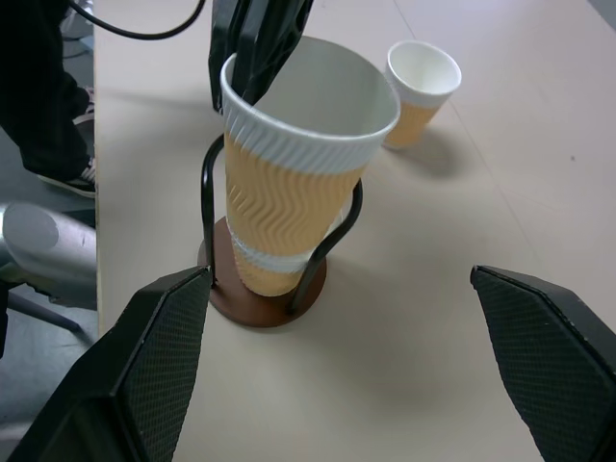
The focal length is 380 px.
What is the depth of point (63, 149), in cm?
98.7
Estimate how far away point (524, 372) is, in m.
0.080
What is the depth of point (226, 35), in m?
0.141
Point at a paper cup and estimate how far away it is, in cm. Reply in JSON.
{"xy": [300, 146], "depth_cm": 13.1}
